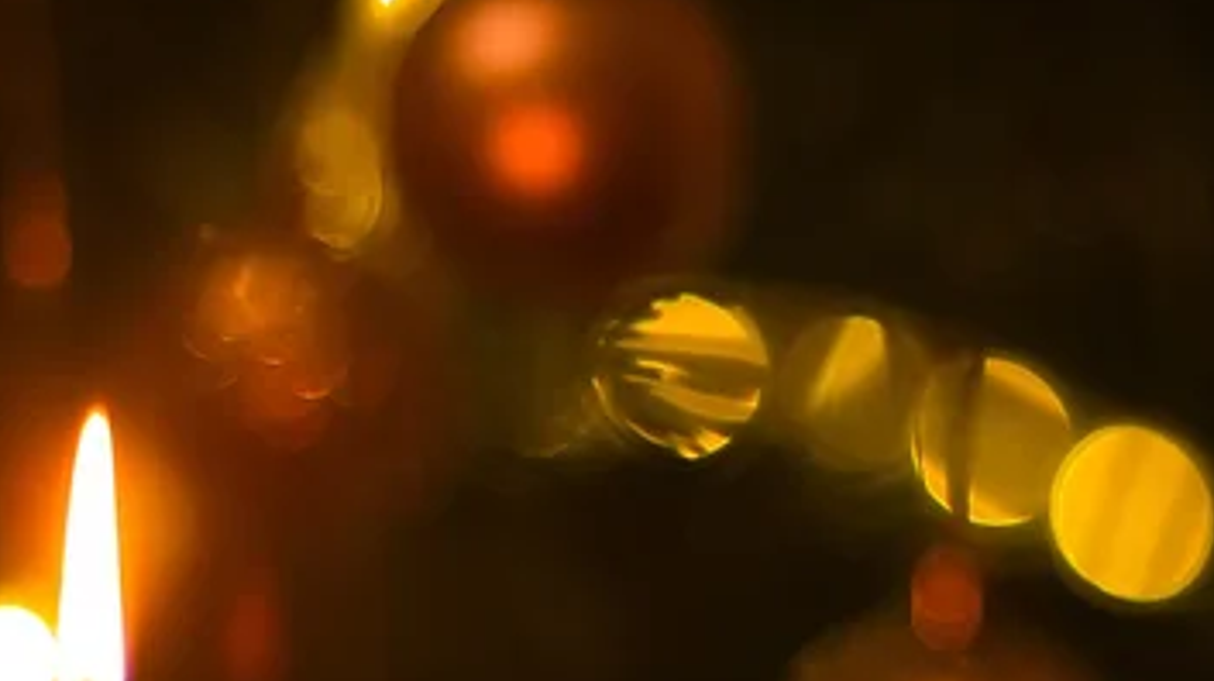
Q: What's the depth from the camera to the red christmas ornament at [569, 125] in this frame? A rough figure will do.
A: 51 cm
